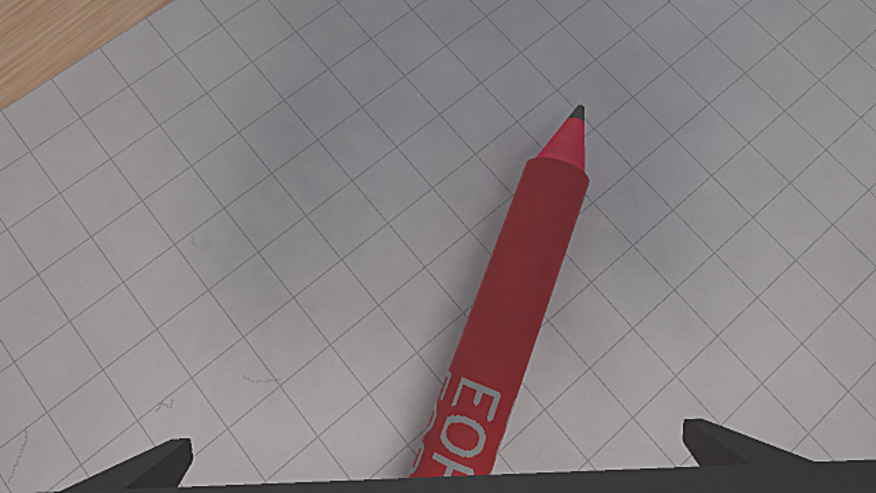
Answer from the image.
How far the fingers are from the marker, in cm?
3.4cm
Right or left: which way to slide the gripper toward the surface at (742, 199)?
Right
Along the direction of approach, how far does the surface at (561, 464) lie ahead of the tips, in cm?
2.0cm
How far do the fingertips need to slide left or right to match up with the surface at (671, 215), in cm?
Right by 7.1cm
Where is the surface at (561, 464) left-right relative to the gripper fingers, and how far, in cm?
Right by 3.3cm
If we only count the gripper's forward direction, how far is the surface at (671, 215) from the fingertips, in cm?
4.7cm
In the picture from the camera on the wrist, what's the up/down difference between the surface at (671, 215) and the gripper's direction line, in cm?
Up by 4.4cm
